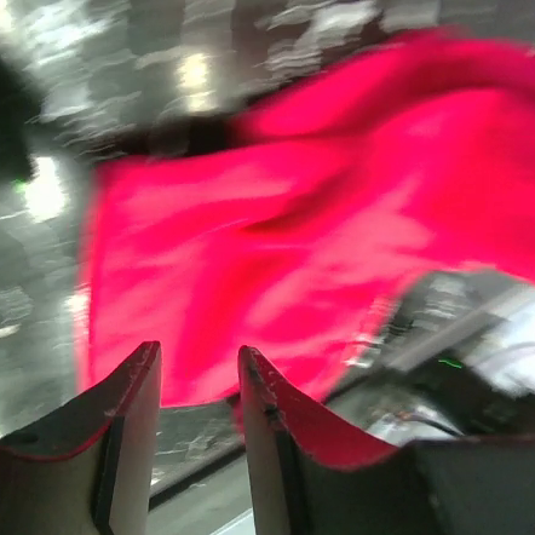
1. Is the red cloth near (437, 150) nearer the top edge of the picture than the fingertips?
Yes.
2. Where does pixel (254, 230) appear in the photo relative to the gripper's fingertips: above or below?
Above.
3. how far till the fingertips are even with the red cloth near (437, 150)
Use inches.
4.1 inches.
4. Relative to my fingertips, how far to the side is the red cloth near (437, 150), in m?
0.106 meters right.
